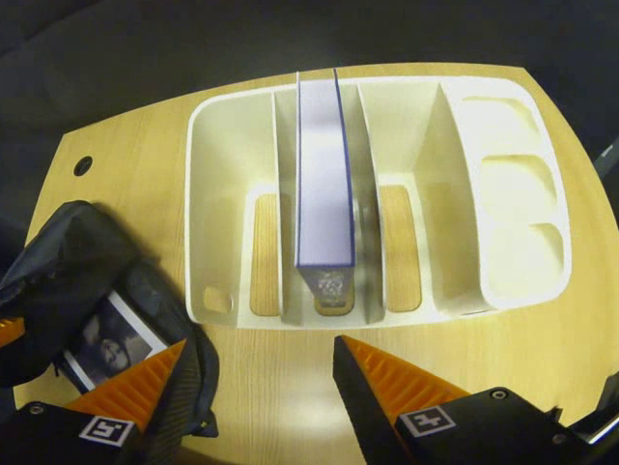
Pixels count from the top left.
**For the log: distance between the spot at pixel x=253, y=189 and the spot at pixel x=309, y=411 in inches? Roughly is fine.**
13

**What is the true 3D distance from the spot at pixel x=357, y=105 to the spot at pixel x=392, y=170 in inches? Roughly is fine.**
6

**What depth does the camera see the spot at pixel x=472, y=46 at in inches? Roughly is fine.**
16

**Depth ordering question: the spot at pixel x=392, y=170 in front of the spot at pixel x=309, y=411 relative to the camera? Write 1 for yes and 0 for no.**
0

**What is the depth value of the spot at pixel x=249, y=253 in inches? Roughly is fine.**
15

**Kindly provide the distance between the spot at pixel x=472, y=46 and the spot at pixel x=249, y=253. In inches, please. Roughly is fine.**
22

